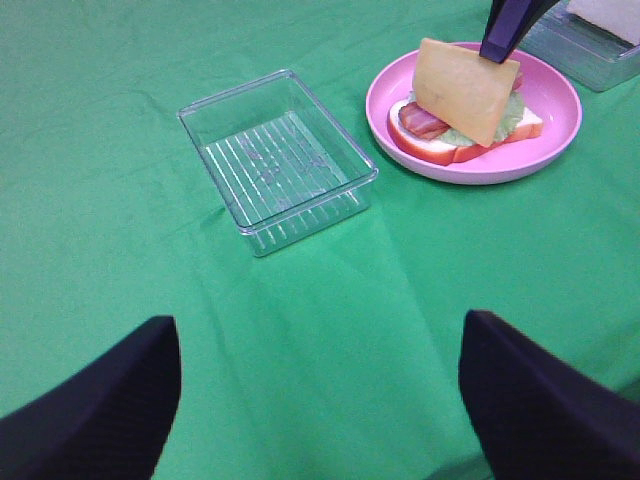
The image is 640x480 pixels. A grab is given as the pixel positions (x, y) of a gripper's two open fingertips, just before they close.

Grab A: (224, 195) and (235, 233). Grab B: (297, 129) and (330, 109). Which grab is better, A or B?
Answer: B

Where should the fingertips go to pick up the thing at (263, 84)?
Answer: [[204, 196], [230, 185]]

